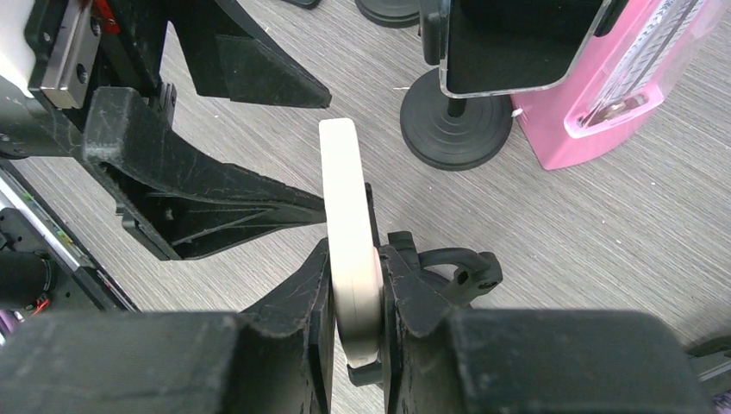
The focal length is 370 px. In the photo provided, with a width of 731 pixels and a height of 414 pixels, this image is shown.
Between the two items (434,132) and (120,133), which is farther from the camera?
(434,132)

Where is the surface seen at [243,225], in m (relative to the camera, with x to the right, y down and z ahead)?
(-0.062, 0.009, 0.186)

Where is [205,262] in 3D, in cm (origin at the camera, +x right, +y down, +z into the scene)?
(-17.7, 5.9, 40.5)

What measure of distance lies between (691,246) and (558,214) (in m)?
0.115

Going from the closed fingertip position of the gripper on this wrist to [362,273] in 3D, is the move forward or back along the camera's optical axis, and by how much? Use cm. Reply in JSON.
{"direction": "back", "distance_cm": 4.9}

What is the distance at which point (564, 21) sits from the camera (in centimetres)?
18.0

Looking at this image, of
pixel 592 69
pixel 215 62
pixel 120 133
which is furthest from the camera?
pixel 592 69

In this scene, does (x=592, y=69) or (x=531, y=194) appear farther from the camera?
(x=531, y=194)

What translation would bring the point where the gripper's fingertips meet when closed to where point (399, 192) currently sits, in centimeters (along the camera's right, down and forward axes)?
(3.6, -3.3, 23.5)

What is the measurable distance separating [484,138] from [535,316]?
1.147 ft

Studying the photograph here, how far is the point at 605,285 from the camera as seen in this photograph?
1.107 ft

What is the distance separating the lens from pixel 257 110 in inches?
16.87

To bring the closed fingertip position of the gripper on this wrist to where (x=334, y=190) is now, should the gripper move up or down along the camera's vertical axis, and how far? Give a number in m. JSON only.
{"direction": "up", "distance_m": 0.022}

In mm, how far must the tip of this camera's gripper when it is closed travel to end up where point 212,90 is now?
136

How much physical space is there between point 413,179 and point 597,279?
0.195 m

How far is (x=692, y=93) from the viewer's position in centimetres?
35.4

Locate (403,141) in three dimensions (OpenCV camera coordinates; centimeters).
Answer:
(3.8, -7.1, 39.3)

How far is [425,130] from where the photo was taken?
0.372 m

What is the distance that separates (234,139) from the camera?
0.427 m

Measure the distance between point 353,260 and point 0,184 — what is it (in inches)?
23.30

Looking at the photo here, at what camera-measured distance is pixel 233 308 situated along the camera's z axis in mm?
391

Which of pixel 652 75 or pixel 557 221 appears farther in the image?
pixel 557 221

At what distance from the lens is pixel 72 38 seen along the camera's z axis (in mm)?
113

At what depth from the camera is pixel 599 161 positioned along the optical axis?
14.08 inches

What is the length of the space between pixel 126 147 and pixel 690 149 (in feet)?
1.459

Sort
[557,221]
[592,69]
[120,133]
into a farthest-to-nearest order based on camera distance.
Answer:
[557,221], [592,69], [120,133]

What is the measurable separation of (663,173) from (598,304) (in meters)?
0.138
